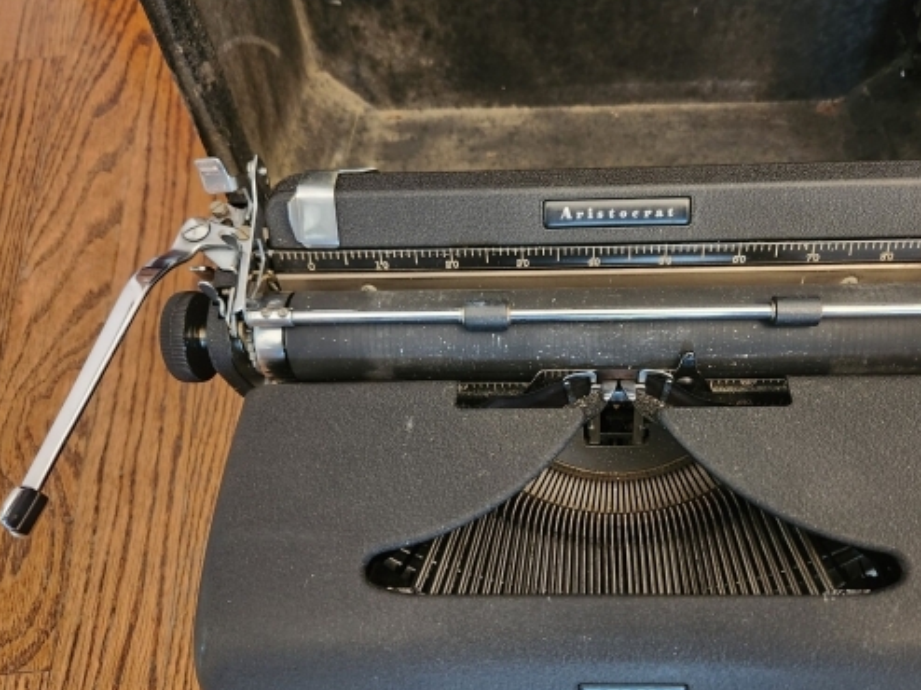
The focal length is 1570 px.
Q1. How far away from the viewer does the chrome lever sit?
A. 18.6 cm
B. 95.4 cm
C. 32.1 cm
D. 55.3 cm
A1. D

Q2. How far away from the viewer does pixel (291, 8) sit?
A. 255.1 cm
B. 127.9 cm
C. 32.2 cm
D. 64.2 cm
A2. D

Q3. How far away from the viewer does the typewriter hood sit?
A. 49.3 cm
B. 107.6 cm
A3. A

